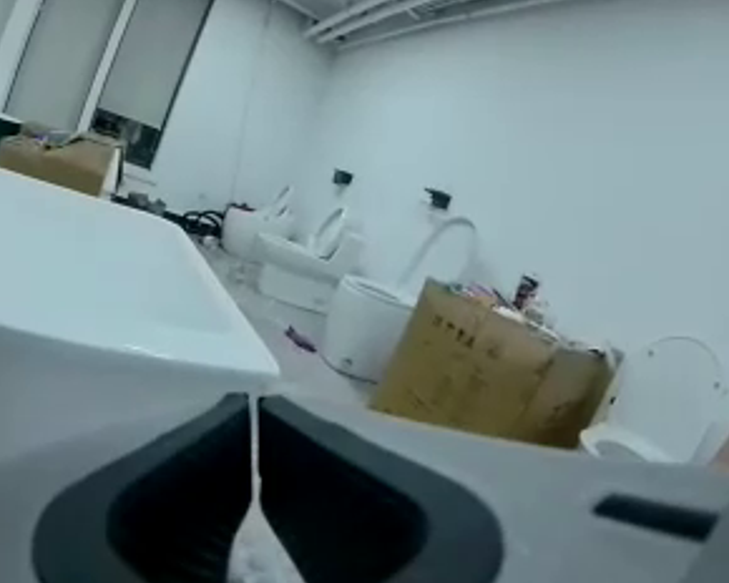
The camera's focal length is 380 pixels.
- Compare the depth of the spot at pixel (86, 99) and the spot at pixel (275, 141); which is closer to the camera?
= spot at pixel (86, 99)
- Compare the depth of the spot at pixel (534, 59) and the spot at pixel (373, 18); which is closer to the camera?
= spot at pixel (534, 59)
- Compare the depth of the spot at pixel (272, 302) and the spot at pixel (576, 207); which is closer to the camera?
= spot at pixel (576, 207)
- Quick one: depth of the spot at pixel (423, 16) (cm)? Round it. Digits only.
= 291
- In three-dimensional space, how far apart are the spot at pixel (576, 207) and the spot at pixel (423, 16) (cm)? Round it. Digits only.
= 224
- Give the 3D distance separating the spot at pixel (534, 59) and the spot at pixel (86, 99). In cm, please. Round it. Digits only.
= 399
